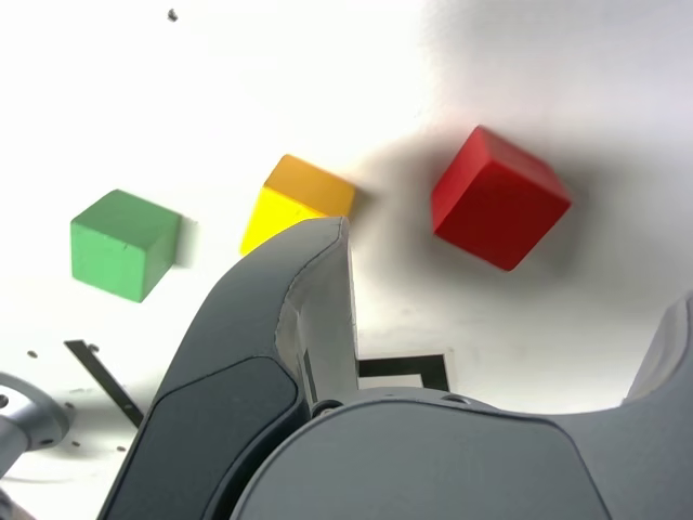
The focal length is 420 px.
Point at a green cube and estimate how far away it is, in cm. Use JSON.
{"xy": [122, 242], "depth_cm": 21.0}
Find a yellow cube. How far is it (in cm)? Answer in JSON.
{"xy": [298, 200], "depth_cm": 18.4}
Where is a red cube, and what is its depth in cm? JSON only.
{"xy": [498, 196], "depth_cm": 16.8}
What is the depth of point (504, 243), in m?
0.179
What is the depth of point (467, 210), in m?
0.173
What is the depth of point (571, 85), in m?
0.177
